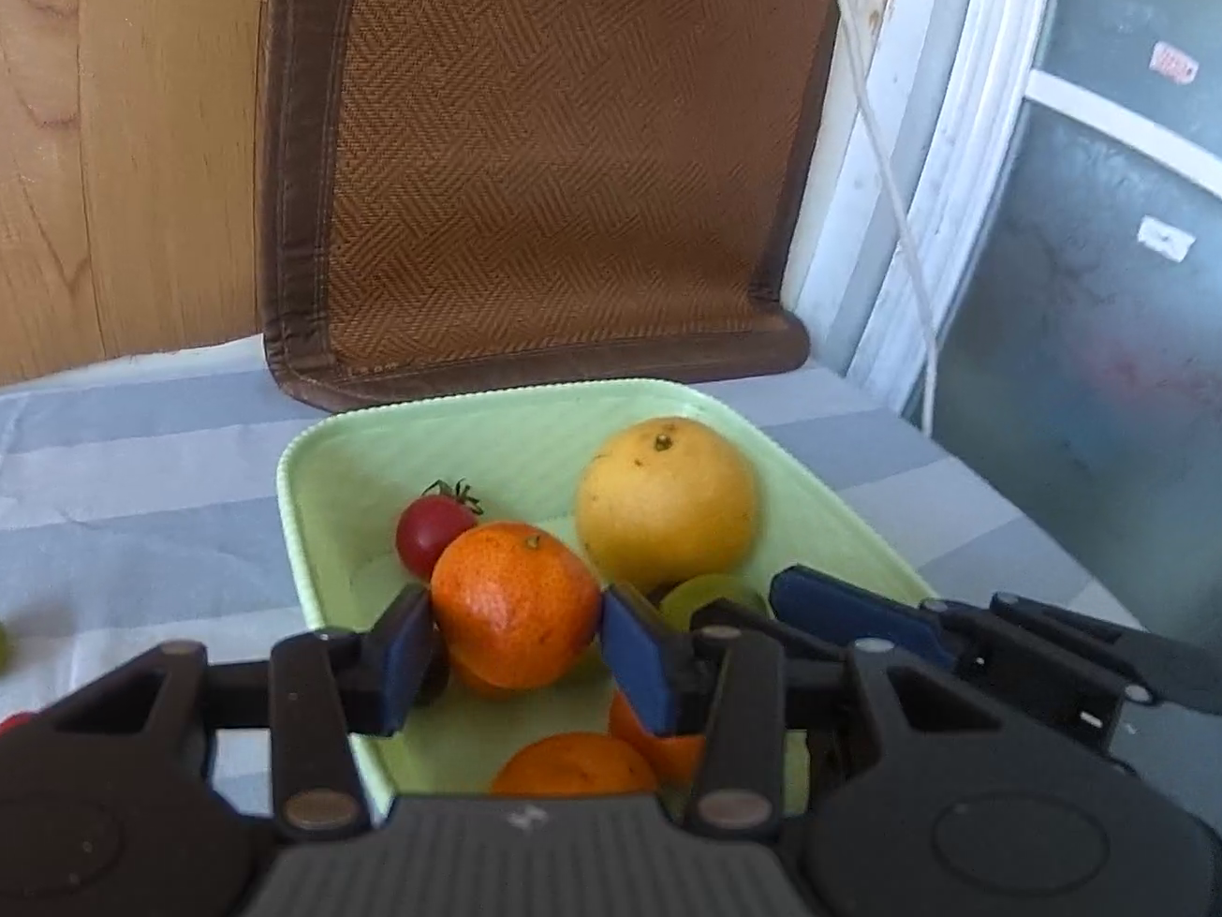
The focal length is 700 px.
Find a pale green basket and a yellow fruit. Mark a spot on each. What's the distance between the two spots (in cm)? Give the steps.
Pale green basket: pixel (522, 447), depth ≈ 25.5 cm
Yellow fruit: pixel (668, 497), depth ≈ 21.4 cm
Difference across the image ≈ 4.8 cm
Depth difference = 25.5 - 21.4 = 4.1 cm
Straight-line distance = √(difference across the image² + depth difference²) = √(4.8² + 4.1²) = 6.3 cm
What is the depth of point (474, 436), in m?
0.246
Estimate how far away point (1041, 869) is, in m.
0.038
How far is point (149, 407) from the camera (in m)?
0.309
